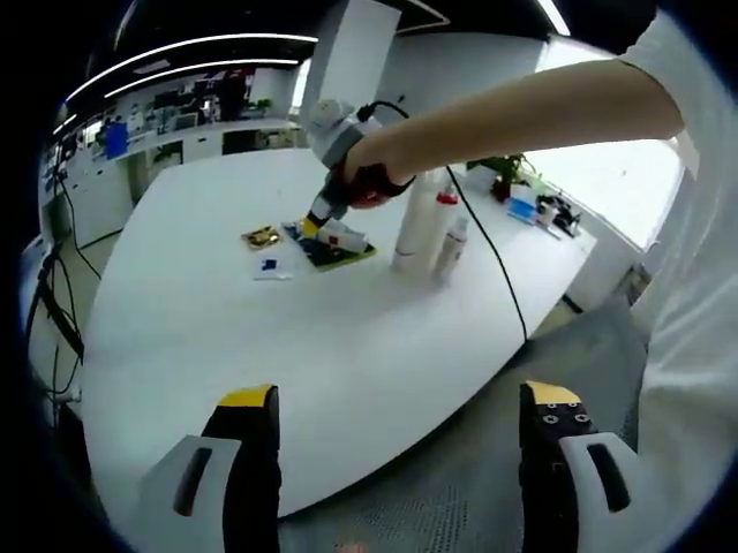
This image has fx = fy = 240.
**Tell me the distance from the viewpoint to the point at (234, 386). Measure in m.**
0.185 m from the camera.

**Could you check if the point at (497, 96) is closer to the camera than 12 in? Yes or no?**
yes

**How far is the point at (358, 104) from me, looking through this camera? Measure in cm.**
Roughly 227.5 cm from the viewpoint.

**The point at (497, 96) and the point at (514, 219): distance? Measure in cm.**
approx 81.7 cm

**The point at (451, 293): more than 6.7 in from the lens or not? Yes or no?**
yes

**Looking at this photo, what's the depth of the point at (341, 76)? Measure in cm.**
I'd say 189.9 cm.

